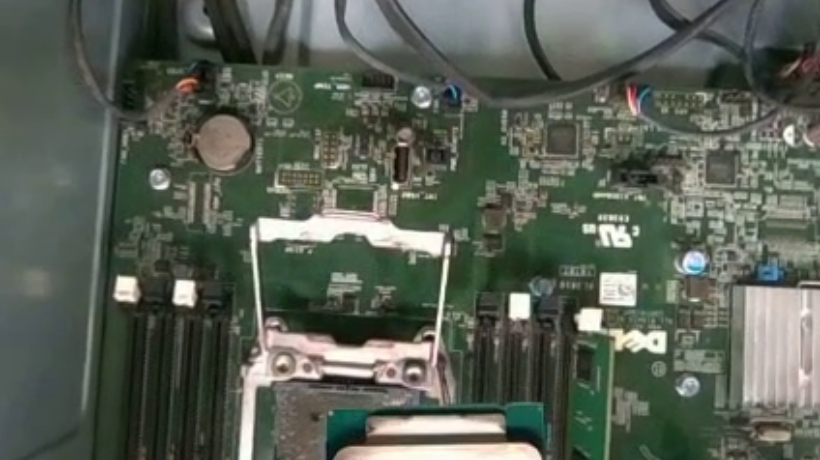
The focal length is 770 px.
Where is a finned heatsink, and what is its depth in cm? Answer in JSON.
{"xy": [799, 343], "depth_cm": 26.2}
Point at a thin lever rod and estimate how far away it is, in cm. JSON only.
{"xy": [441, 302], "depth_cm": 27.3}
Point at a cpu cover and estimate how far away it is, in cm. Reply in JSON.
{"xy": [354, 234], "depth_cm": 27.9}
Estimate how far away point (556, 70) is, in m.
0.293
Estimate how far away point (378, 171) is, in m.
0.281
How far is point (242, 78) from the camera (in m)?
0.284
